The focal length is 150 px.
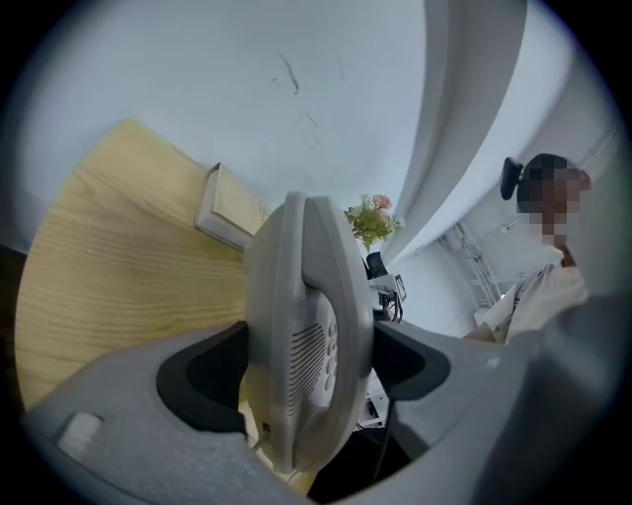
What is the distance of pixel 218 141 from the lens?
0.223 m

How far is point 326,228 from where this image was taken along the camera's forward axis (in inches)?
3.68

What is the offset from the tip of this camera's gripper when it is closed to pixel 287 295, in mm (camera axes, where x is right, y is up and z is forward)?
(-24, 27, -23)

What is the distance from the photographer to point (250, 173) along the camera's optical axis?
31.8cm

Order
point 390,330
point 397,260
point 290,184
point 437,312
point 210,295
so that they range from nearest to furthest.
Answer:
point 390,330 < point 210,295 < point 290,184 < point 397,260 < point 437,312

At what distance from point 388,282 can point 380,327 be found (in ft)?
0.646

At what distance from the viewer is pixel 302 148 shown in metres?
0.320

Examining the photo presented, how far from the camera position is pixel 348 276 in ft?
0.266

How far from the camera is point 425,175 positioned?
0.628 meters

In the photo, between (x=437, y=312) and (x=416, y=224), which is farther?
(x=437, y=312)

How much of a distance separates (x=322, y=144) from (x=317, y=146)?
0.014 meters

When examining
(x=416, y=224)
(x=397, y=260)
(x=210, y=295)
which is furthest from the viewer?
(x=397, y=260)

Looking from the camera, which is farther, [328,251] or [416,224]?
[416,224]

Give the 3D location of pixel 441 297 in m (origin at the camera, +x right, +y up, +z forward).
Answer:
(2.939, -1.081, 2.761)

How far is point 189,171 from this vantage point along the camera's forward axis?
0.208 meters

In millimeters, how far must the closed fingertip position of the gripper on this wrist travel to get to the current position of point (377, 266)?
1187

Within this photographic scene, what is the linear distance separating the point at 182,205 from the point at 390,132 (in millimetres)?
544

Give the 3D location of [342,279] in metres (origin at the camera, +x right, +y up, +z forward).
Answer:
(0.015, -0.016, 0.081)

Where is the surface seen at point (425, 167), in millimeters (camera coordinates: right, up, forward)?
(532, 406, 569)

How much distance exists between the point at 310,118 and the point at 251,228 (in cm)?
26.7

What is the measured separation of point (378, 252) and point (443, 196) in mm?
676

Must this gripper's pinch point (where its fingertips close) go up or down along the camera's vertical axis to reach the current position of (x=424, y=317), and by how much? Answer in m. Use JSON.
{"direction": "down", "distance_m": 1.476}

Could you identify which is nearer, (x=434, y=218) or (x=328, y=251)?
(x=328, y=251)

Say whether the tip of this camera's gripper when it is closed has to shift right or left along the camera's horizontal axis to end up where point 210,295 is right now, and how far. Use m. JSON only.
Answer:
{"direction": "left", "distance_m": 0.144}

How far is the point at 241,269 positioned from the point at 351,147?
1.363 ft

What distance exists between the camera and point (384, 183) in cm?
58.3

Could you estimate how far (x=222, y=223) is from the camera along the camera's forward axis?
203mm
